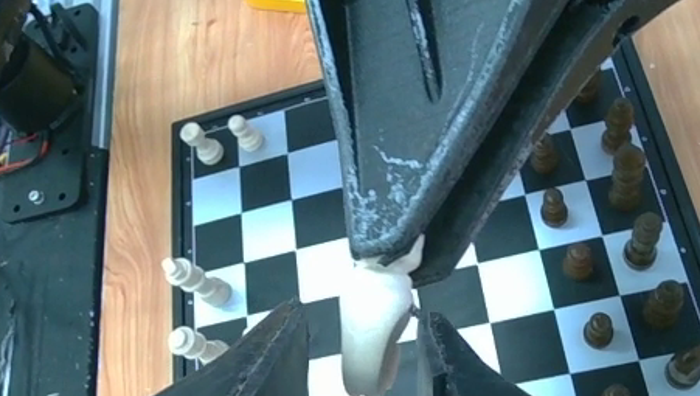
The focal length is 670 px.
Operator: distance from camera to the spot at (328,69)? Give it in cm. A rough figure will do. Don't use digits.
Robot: Fifteen centimetres.
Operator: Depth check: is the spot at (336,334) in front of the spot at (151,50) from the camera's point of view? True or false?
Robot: True.
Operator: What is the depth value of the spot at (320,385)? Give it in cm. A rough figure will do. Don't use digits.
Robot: Thirty-eight centimetres.
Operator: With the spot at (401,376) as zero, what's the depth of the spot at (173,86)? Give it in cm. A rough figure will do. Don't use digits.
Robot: Eighteen centimetres.
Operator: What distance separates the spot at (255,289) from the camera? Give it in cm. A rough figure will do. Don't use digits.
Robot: Forty-two centimetres.
